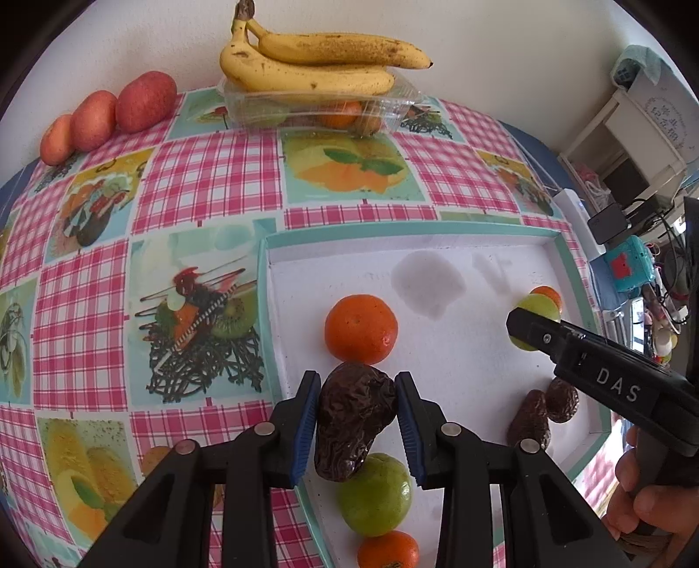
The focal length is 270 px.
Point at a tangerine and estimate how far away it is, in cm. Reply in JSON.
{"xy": [360, 328], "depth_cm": 13.1}
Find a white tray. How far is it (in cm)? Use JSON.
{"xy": [393, 230], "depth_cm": 16.8}
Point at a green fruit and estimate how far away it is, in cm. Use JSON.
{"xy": [375, 493], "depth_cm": 10.4}
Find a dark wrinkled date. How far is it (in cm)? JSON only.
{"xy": [349, 424], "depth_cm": 10.3}
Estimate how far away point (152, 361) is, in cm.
12.9
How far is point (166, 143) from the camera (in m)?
0.18
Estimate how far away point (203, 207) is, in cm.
16.3
